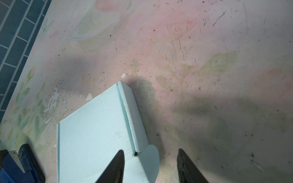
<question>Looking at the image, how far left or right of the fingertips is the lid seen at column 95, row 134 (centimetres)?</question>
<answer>7.9 cm to the left</answer>
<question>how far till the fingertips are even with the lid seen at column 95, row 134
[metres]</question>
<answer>0.053 m</answer>
